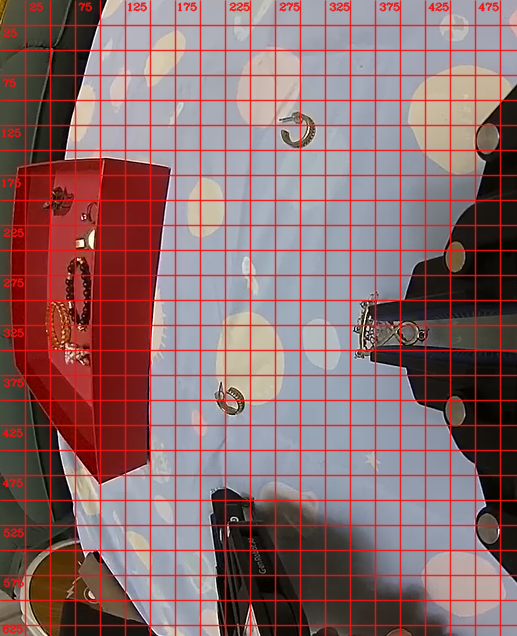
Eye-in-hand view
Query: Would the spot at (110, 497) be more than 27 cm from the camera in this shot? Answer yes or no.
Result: yes
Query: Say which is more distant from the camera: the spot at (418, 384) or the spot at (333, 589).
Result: spot at (333, 589)
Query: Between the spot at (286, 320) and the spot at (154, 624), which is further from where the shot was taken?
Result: spot at (154, 624)
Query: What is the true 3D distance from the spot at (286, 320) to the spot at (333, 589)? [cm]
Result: 16.8
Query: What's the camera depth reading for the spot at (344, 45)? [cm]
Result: 14.4
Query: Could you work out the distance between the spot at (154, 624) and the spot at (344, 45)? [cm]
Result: 64.6
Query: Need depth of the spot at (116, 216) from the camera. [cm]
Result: 21.4
